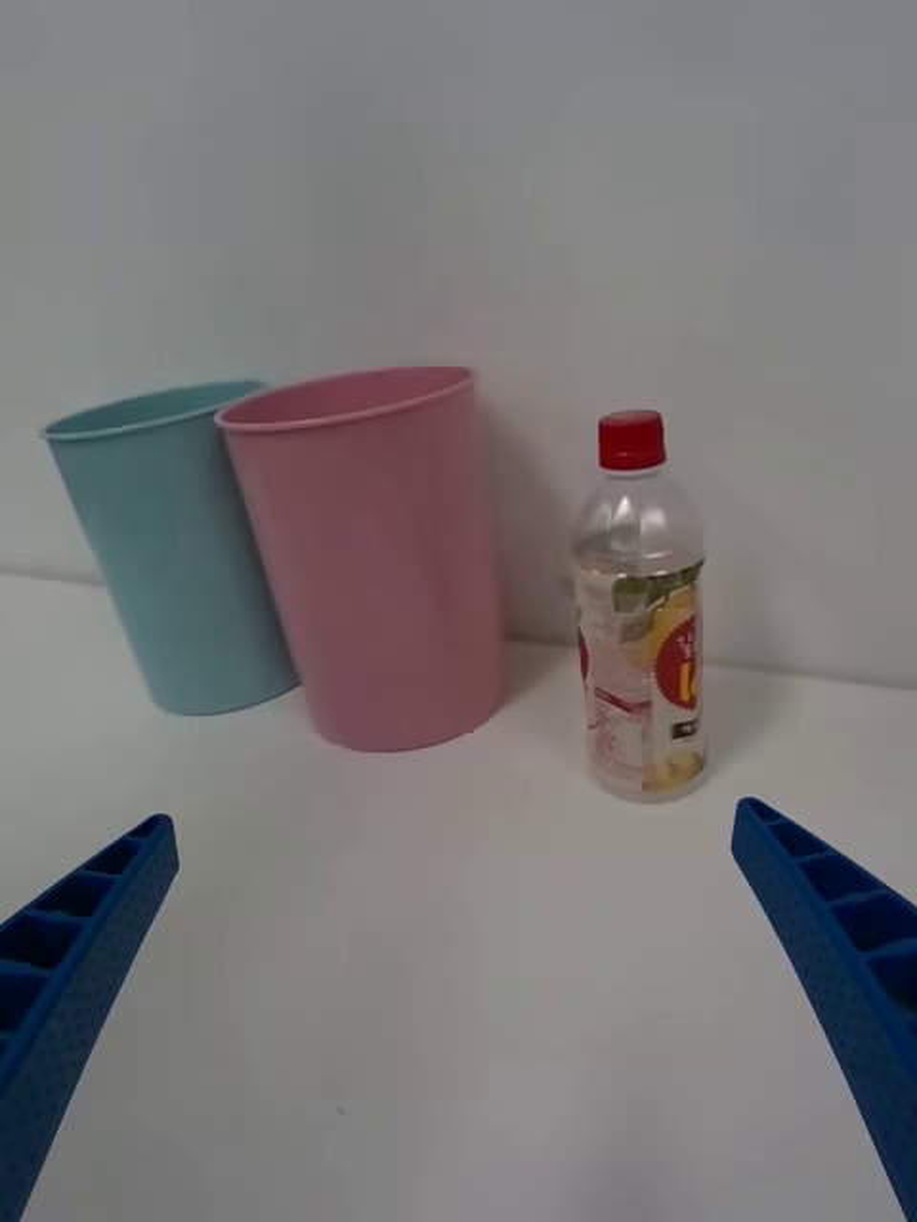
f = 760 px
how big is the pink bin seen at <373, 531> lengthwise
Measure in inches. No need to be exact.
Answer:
10 in
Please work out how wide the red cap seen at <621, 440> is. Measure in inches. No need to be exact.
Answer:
1 in
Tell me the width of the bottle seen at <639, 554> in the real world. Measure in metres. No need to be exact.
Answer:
0.06 m
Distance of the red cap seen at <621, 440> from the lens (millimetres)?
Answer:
350 mm
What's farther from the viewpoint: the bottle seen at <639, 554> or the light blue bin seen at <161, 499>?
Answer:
The light blue bin
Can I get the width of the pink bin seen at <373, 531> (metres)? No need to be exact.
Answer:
0.14 m
